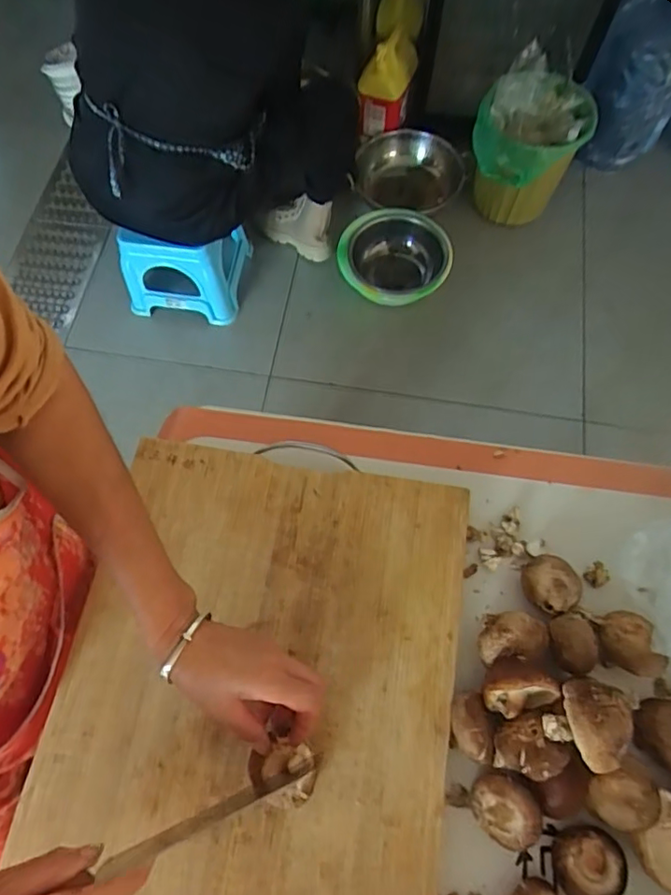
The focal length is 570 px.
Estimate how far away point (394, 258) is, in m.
1.437
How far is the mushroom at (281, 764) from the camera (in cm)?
44.4
